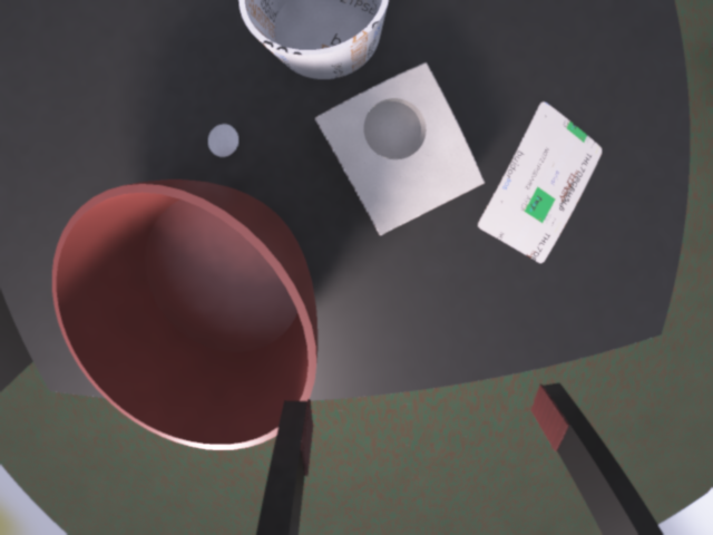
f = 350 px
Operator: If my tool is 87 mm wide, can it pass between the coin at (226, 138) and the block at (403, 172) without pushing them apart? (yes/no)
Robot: No.
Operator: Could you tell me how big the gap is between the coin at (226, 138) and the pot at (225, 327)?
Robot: 17 mm.
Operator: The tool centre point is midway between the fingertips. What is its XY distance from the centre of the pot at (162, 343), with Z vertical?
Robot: 108 mm.
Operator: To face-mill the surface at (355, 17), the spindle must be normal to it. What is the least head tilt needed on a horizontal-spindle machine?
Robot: 90 degrees.
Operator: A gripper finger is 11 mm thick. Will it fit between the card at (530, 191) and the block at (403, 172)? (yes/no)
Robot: Yes.
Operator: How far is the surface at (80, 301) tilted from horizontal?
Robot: 84 degrees.
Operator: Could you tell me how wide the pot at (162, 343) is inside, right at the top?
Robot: 132 mm.
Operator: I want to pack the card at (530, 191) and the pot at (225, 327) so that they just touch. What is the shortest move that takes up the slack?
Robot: 100 mm.
